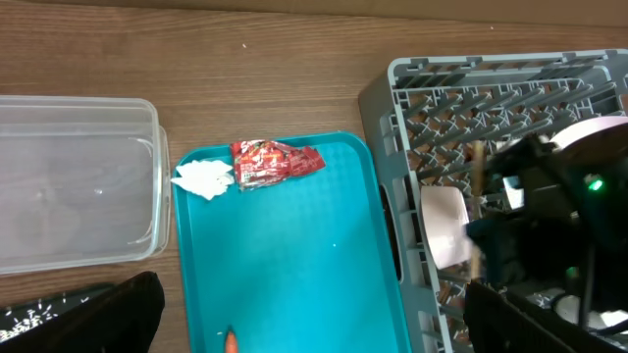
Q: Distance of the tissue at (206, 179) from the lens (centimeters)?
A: 44.9
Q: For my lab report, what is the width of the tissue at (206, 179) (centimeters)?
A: 5.0
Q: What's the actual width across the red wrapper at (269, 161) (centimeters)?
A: 6.0
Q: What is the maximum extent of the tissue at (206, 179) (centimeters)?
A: 8.4
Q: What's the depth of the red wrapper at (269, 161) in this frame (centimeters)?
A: 47.2
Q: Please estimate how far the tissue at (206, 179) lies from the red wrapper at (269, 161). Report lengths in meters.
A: 0.093
